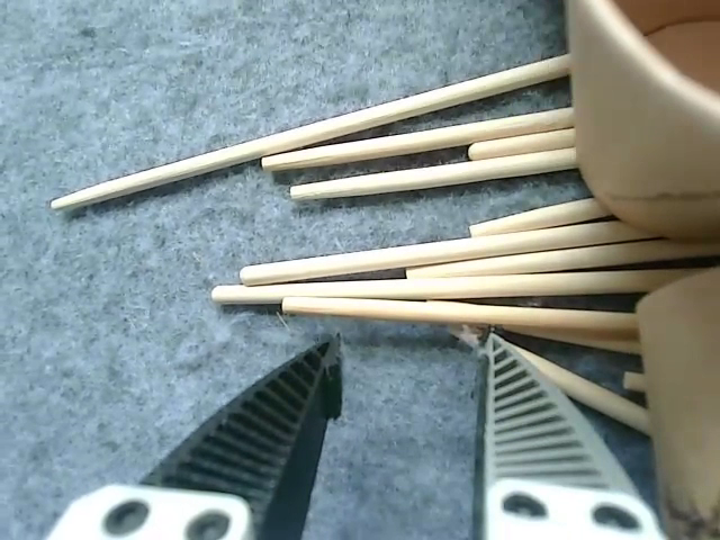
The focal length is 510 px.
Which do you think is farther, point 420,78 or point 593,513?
point 420,78

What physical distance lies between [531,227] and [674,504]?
7.1cm

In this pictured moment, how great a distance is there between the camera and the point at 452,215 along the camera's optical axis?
142mm

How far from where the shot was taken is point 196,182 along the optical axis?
0.16 m

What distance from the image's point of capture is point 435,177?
0.460 feet

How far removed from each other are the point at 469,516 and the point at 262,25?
15.8 cm

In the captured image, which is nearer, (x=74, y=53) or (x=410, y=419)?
(x=410, y=419)

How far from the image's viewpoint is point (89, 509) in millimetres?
72

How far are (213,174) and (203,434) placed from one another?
0.09 m

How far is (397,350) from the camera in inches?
5.54

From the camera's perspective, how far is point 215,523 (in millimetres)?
72

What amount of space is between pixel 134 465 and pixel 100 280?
0.193ft

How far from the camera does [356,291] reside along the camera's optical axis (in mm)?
140

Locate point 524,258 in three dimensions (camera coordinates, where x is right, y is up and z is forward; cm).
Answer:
(4.3, 0.3, 13.2)

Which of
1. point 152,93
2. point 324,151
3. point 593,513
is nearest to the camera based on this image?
point 593,513

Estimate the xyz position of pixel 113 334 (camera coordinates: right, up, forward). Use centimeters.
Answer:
(-7.8, -2.1, 16.1)

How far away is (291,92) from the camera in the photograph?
0.16 meters

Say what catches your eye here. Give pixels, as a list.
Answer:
- cup (647, 113)
